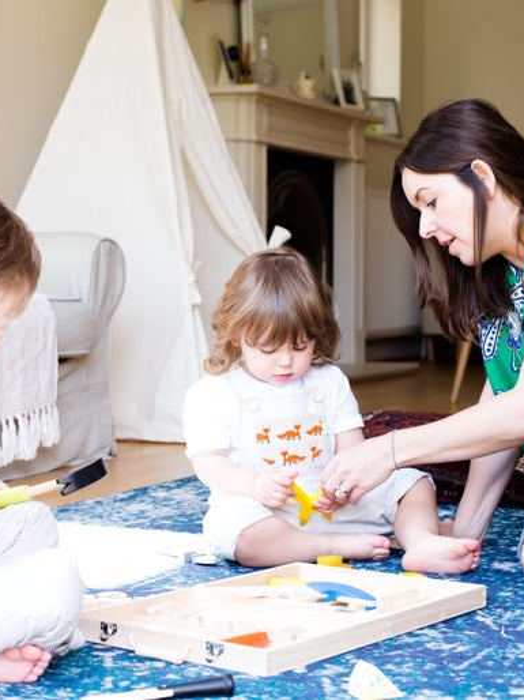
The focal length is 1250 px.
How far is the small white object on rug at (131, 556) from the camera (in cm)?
184.6
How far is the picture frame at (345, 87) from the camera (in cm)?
568.0
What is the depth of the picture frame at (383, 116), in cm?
625.4
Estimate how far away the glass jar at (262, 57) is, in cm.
473.4
